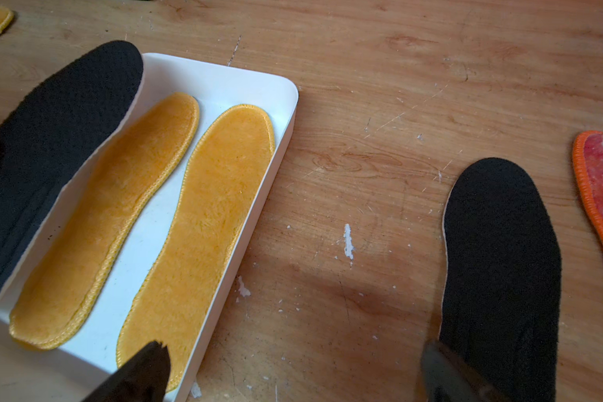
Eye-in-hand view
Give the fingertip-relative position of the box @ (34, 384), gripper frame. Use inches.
Go 6.4 inches to the left, 3.2 inches down and 1.5 inches forward.
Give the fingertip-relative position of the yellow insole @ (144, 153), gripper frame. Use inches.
Go 5.6 inches to the left, 0.6 inches up and 7.1 inches forward.
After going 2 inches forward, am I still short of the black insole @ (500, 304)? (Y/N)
Y.
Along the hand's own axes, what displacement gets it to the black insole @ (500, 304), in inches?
Using the gripper's own axes, the move from the fingertips to the black insole @ (500, 304) is 5.6 inches to the right, 2.0 inches down and 2.9 inches forward.
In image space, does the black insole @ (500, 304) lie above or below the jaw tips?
The black insole @ (500, 304) appears above the jaw tips in the photo.
